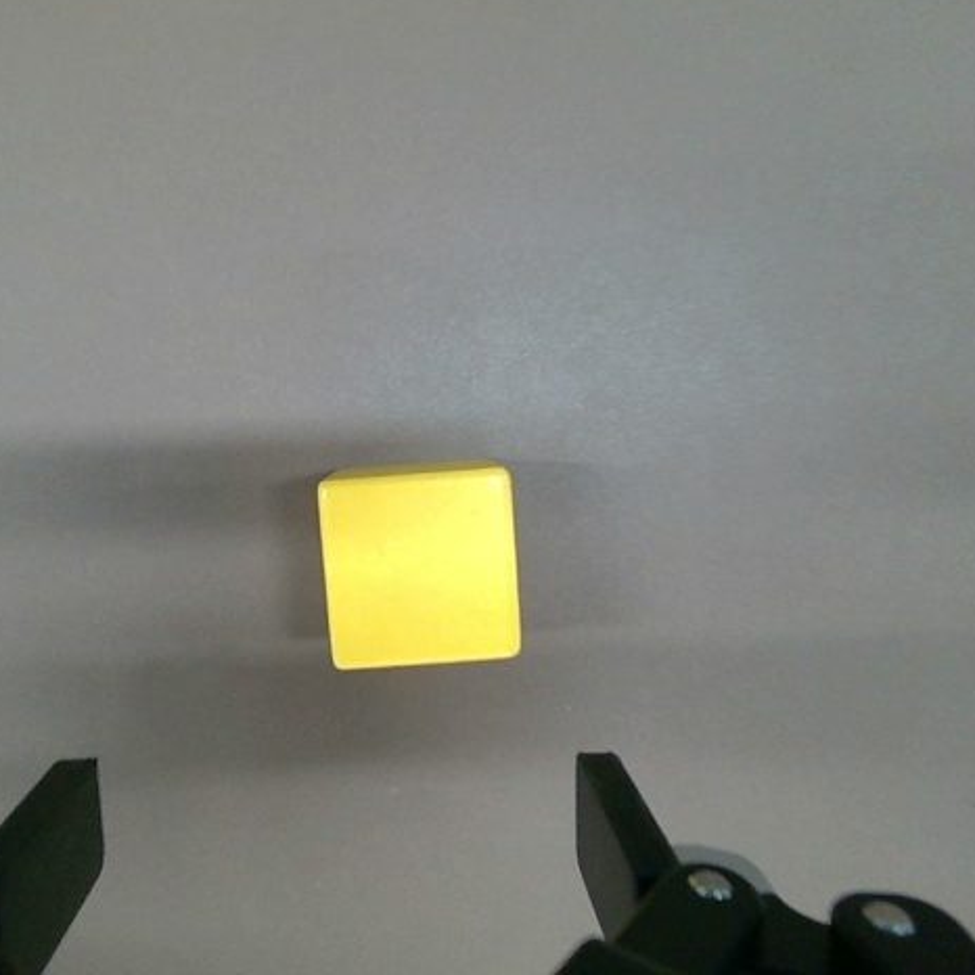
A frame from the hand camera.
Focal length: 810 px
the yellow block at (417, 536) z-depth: 20.0 cm
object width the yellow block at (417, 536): 4.7 cm
